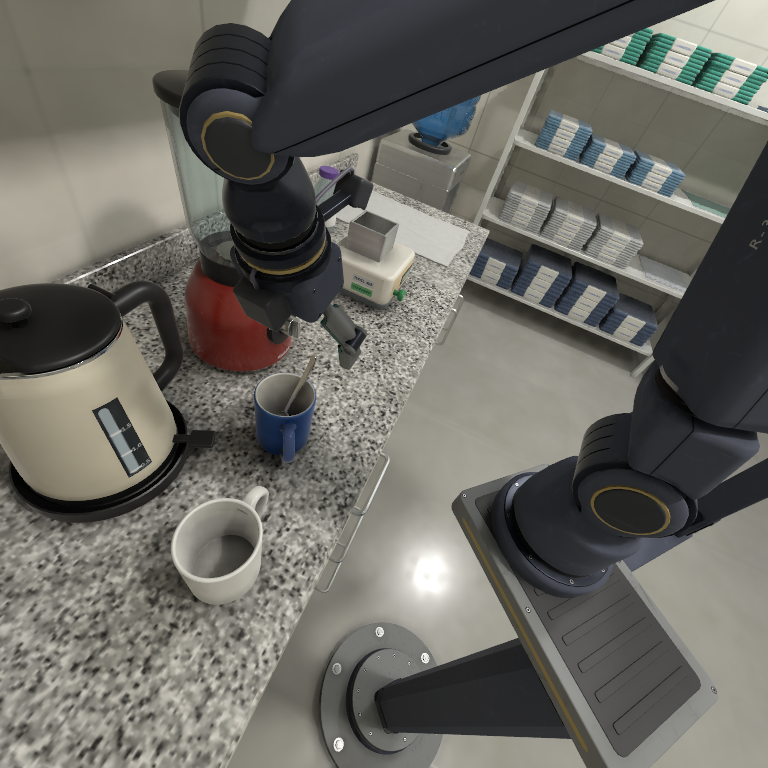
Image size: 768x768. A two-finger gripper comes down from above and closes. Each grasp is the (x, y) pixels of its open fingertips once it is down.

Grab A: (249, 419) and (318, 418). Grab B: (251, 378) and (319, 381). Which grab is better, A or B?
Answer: A

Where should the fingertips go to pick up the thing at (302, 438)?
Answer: [[249, 418], [318, 418]]

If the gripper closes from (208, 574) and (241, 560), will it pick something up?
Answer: No

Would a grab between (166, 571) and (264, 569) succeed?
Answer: Yes

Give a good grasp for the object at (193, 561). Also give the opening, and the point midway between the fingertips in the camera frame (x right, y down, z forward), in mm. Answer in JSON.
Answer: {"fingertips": [[181, 586], [265, 551]], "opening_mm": 90, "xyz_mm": [-180, 209, 417]}

